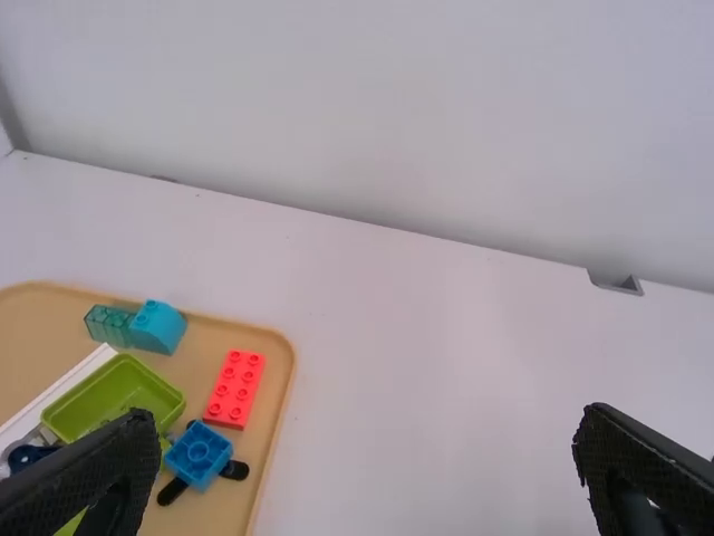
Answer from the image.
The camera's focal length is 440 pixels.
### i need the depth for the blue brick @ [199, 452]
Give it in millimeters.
293 millimeters

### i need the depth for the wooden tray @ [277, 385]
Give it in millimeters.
363 millimeters

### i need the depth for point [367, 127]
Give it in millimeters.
480 millimeters

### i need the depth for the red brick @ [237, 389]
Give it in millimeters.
344 millimeters

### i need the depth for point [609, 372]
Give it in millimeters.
434 millimeters

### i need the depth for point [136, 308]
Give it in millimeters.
392 millimeters

